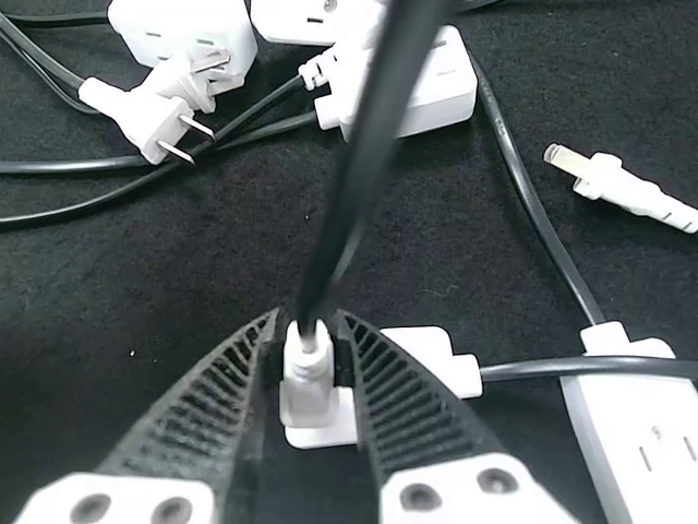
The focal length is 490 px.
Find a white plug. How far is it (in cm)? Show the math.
Location: (154, 120)
Edge pixels: (126, 136), (162, 96)
Size in pixels = sqrt((162 - 126)**2 + (136 - 96)**2) = 54 px
True size ~ 1.9 cm
Distance from the camera = focal length * true size / size in pixels = 490 * 1.9 / 54 = 17.2 cm
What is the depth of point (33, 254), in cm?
17.9
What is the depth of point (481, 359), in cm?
15.7
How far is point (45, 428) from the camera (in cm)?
15.8
